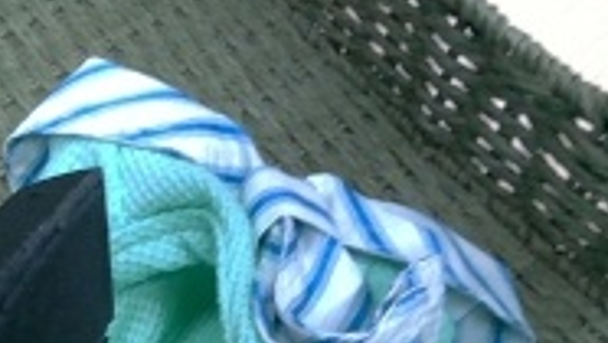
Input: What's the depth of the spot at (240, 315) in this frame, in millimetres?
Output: 155
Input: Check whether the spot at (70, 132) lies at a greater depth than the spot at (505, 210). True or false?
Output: False.
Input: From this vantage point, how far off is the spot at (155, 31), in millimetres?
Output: 250
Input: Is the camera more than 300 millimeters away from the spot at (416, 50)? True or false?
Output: False.
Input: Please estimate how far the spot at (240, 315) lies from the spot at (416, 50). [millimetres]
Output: 92
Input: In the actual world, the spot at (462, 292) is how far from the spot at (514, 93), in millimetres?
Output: 51
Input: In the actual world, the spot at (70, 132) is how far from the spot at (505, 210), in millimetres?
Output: 126
